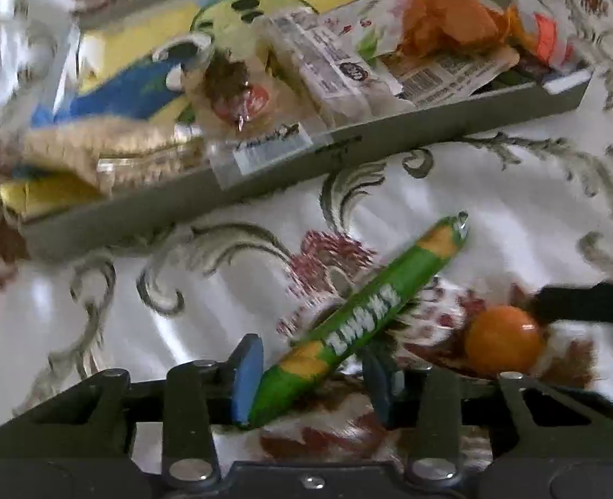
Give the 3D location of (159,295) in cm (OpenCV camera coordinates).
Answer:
(-6.5, 2.0, 17.6)

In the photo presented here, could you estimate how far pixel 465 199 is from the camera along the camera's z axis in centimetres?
20.1

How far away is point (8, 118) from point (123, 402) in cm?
30.9

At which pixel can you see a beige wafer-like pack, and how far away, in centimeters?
[87,145], 17.2 centimeters

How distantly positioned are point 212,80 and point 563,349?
9.28 inches

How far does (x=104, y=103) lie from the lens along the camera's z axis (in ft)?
0.89

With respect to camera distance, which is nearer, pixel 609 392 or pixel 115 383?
pixel 115 383

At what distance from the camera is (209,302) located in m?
0.17

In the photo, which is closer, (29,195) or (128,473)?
(128,473)

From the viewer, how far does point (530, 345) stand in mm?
152

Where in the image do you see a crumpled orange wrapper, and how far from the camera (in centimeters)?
(447, 23), 21.1 centimeters

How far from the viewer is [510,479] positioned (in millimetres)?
52

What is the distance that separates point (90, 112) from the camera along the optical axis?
0.871 ft

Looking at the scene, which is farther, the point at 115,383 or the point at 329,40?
the point at 329,40

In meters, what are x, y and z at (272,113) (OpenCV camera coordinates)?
(-0.017, -0.066, 0.194)

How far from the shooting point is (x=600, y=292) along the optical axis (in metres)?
0.14

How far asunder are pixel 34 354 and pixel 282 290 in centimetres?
12.3

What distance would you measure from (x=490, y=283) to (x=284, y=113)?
0.420ft

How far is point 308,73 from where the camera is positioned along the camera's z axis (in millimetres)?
214
